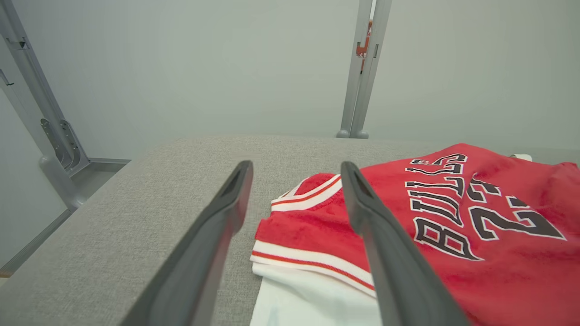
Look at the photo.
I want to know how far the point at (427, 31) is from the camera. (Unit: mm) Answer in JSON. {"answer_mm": 563}
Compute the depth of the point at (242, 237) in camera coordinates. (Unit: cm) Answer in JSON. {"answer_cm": 21.9}
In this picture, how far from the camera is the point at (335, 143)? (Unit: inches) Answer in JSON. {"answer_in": 15.4}
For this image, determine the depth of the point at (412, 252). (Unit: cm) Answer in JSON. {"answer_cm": 6.3}
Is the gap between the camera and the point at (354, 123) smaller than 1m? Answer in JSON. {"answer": true}
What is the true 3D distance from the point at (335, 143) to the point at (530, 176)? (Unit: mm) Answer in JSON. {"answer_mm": 275}
